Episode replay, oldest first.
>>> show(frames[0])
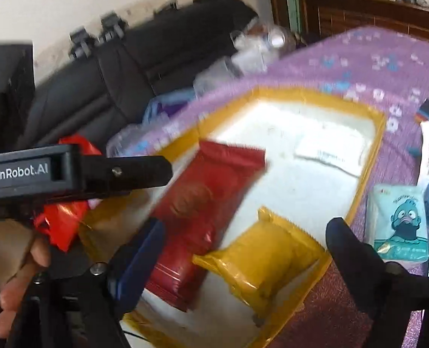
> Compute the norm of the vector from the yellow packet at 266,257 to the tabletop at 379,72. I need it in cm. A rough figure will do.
about 41 centimetres
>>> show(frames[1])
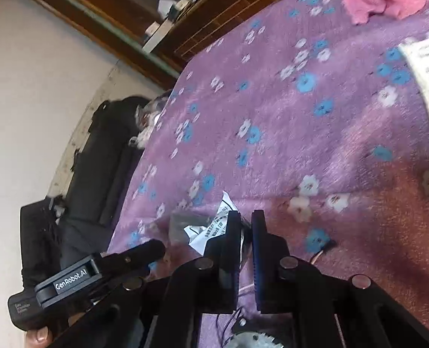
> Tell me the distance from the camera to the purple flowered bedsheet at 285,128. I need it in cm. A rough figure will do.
about 24 centimetres
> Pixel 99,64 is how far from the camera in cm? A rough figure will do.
about 149 centimetres
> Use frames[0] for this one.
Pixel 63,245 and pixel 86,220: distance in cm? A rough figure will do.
about 65 centimetres
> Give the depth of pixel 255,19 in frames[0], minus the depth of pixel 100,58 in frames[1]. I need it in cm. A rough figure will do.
-40 centimetres
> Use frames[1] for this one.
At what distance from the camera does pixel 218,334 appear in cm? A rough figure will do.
about 19 centimetres
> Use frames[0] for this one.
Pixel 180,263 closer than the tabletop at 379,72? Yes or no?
yes
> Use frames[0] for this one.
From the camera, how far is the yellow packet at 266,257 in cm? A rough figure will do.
about 15 centimetres
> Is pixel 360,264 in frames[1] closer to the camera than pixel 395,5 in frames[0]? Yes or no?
yes
